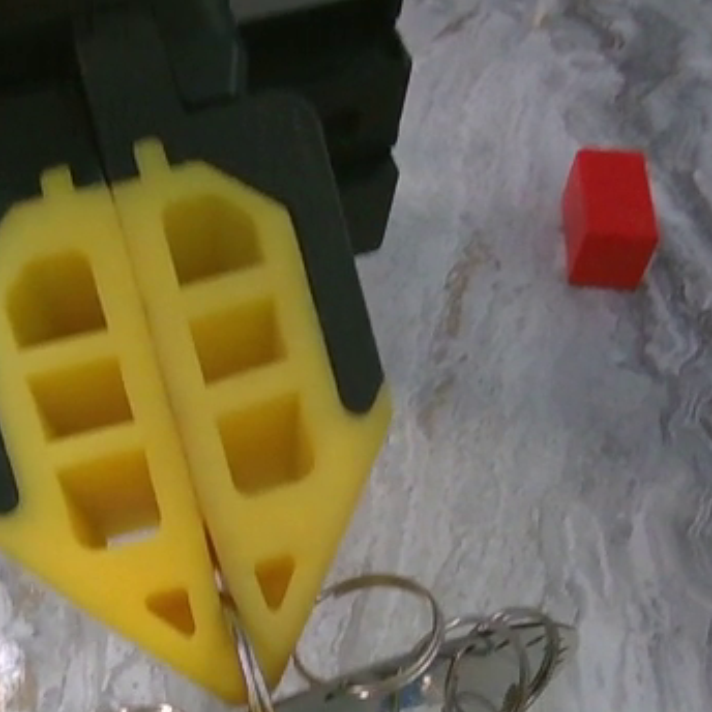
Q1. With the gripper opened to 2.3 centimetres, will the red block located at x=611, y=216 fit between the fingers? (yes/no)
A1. No

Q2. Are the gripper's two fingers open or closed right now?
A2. They are closed together, with a thin metal piece between their tips.

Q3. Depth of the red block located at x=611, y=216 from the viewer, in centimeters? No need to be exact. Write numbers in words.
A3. Thirty-four centimetres

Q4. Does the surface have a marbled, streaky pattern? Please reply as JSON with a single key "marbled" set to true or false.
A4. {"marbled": true}

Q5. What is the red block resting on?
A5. The grey marbled surface

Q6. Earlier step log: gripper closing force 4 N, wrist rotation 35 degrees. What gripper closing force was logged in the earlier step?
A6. 4 N

